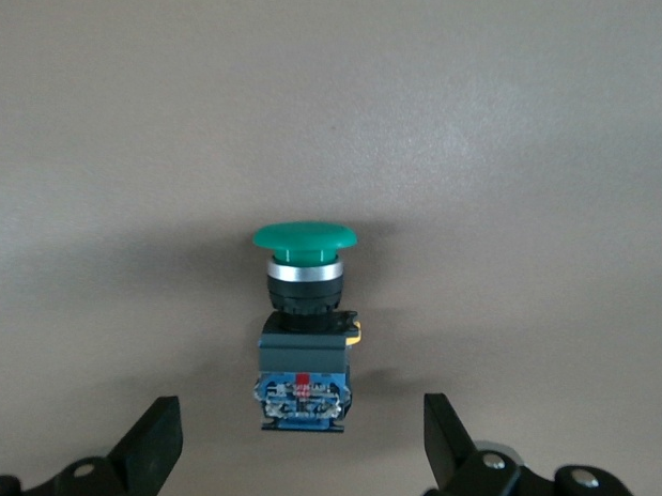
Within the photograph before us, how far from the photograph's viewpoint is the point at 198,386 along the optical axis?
18.5 centimetres

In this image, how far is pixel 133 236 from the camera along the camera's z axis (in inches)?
6.96

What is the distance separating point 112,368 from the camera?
18.4cm

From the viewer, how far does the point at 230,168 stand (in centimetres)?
17.3

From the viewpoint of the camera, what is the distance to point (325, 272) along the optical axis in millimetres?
155

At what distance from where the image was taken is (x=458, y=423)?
0.408 feet

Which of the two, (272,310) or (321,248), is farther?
(272,310)

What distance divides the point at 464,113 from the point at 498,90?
1.6cm

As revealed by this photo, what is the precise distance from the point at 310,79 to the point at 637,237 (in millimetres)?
151

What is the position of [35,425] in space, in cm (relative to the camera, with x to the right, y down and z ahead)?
(-13.7, 8.2, 18.8)

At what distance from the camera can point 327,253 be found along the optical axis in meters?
0.157

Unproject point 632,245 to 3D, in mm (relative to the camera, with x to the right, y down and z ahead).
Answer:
(127, -1, 173)

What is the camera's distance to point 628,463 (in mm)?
184

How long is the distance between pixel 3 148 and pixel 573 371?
0.263 metres

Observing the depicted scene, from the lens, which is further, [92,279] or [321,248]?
[92,279]

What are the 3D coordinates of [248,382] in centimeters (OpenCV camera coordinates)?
(-3.7, 6.0, 18.4)

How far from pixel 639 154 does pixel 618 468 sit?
0.457 ft

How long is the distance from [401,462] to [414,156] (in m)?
0.136

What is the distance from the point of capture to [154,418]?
13.0 cm

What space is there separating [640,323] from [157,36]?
23.5 cm
